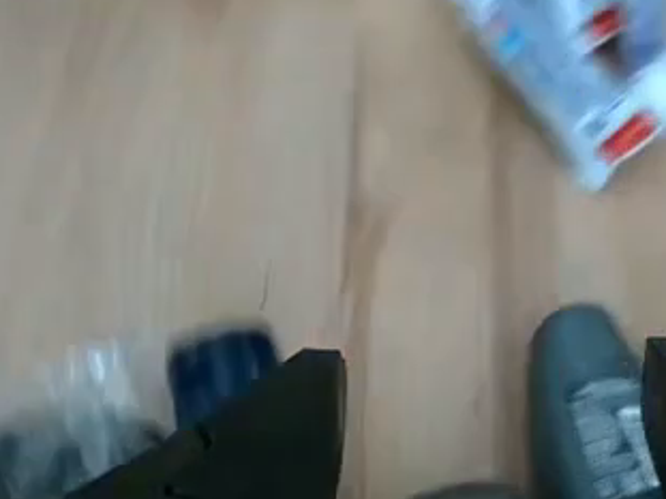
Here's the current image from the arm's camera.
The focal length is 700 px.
Is the surface at (463, 467) or the spot at (570, 31) the nearer one? -> the surface at (463, 467)
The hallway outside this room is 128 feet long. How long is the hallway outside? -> 128 feet
hey which is further back, the surface at (138, 13) or the surface at (210, 305) -> the surface at (138, 13)
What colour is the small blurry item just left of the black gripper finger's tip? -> Dark blue
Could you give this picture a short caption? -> A blurry close-up of a gripper reaching over a wooden surface with a few assorted items.
What depth would a depth sensor at the camera report for the surface at (37, 285)? -> ~212 millimetres
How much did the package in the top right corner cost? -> Can't tell from the photo
